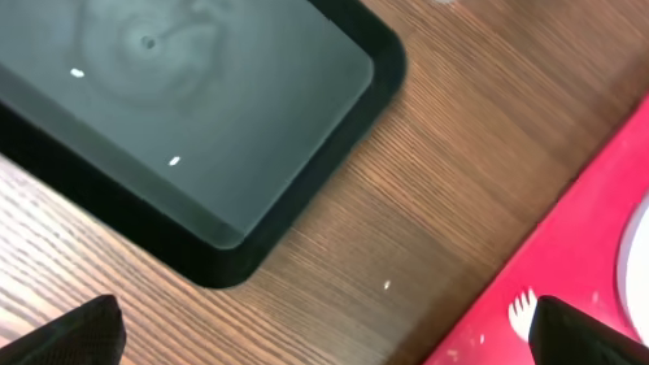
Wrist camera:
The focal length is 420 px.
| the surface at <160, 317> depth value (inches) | 11.6 |
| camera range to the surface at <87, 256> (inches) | 11.0 |
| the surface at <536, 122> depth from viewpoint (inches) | 11.9 |
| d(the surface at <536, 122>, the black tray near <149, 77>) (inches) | 10.5 |
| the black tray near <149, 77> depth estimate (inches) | 10.2 |
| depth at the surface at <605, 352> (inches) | 2.8 |
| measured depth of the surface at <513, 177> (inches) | 12.1 |
